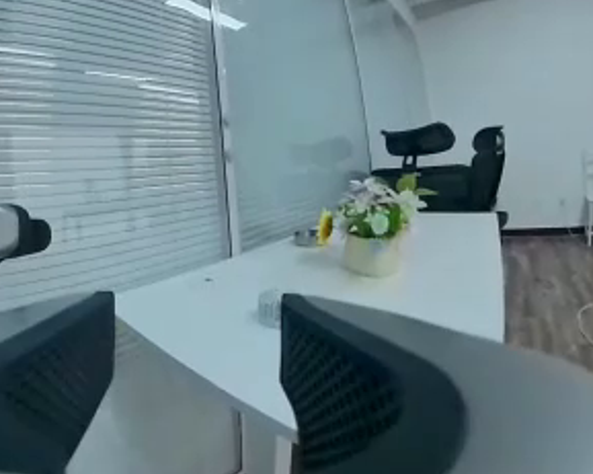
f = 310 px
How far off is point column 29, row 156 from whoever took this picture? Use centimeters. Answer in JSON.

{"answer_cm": 39.5}

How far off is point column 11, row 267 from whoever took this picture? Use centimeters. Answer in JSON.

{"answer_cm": 39.7}

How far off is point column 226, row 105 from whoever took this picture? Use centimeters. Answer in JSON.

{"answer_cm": 75.5}

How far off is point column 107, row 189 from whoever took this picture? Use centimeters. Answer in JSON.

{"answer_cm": 53.8}

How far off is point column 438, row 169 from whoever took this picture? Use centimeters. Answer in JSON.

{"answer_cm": 141.9}

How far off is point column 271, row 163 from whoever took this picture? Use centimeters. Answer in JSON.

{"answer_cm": 96.7}

